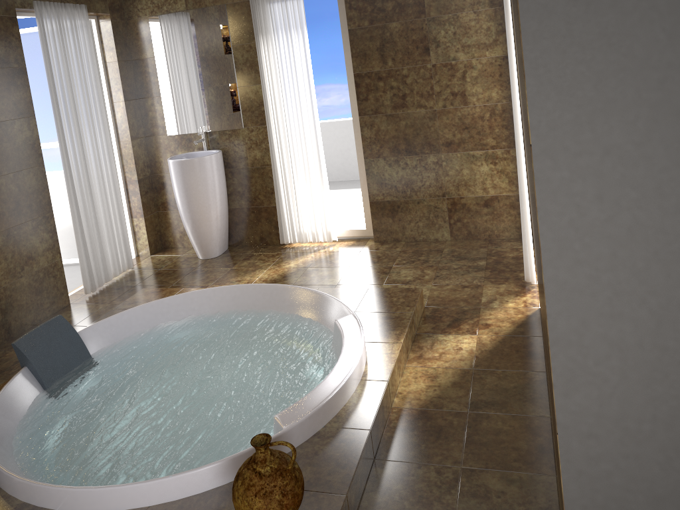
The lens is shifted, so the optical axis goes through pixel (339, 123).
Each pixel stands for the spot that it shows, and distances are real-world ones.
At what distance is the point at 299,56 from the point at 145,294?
7.07ft

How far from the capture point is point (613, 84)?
2.05ft

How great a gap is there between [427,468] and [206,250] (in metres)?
3.13

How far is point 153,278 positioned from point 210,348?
66.1 inches

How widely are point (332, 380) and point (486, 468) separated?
683mm

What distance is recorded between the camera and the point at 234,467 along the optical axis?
6.69 ft

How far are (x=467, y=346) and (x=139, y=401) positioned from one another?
1633mm

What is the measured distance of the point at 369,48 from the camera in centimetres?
460

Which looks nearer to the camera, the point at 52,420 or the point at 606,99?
the point at 606,99

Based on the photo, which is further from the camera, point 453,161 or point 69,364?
point 453,161

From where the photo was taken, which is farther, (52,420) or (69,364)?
(69,364)

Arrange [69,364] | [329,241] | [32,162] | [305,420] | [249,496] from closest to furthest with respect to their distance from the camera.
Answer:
[249,496], [305,420], [69,364], [32,162], [329,241]

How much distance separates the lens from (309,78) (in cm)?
474

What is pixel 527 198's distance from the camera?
352cm

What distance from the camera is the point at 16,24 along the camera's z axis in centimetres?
406

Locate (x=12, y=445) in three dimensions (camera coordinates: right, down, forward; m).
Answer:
(-1.41, 1.39, 2.47)

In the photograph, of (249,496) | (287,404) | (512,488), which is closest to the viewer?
(249,496)

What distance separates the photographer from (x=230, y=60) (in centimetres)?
495

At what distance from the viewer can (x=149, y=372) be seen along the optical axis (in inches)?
116

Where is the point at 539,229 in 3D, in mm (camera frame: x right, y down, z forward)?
(232, 124, 668)

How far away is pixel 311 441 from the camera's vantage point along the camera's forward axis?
2195 mm

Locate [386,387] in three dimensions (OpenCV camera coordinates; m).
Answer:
(0.20, 1.15, 2.49)

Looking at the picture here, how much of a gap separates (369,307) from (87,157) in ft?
8.58
